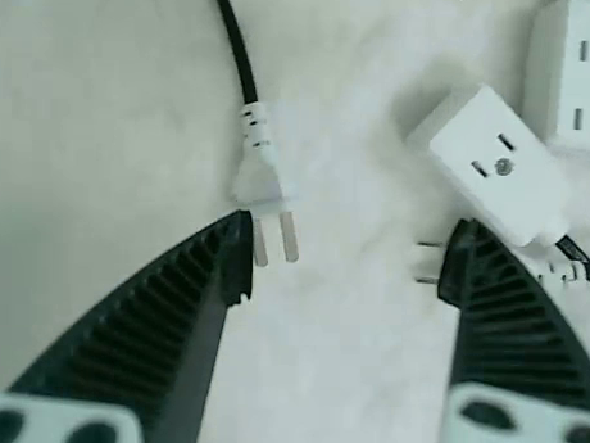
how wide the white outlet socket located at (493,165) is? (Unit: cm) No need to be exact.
roughly 3 cm
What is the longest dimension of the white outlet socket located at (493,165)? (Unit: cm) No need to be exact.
That's around 6 cm.
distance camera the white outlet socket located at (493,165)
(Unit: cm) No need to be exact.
18 cm.
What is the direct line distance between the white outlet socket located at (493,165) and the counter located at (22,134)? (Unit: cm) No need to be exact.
roughly 15 cm
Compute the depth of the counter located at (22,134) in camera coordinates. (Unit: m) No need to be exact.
It's about 0.19 m away.
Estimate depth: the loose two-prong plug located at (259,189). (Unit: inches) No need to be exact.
About 8 in from the camera.
